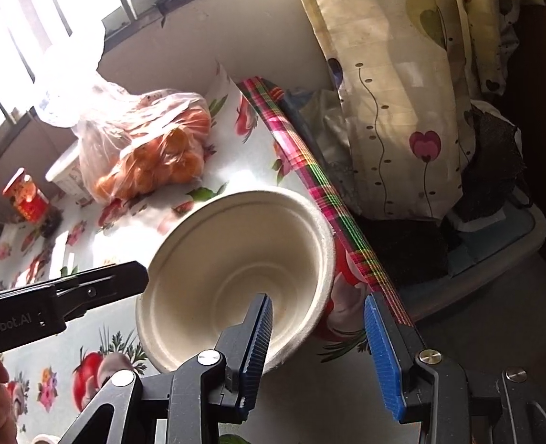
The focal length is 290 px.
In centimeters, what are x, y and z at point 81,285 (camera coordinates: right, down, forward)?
(-9.4, 3.0, 11.8)

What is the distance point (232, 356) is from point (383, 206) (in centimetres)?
36.9

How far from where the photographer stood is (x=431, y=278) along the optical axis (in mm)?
462

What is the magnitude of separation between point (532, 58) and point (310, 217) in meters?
0.715

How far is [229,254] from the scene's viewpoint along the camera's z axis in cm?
21.1

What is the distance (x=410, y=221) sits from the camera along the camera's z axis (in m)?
0.441

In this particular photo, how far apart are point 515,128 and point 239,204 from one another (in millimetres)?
541

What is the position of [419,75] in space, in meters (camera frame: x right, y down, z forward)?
(0.161, -0.170, 0.273)

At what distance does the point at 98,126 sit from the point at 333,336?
0.384 m

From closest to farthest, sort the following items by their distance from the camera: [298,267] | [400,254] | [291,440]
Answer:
[291,440] < [298,267] < [400,254]

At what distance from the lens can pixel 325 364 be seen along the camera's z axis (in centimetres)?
15.3

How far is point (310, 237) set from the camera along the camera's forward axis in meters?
0.163

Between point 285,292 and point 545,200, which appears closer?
point 285,292

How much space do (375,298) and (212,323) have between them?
128 mm

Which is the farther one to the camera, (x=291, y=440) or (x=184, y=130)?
(x=184, y=130)

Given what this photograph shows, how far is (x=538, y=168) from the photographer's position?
0.536 metres

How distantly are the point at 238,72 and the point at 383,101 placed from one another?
1.131 ft

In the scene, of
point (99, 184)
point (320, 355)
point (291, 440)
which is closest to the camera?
point (291, 440)

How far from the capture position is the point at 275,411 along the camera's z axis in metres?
0.145

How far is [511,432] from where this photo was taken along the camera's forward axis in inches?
1.45

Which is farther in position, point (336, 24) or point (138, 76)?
point (138, 76)

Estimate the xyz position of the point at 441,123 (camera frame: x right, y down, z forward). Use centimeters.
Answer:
(19.6, -12.0, 29.1)

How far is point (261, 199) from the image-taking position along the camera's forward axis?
192 millimetres
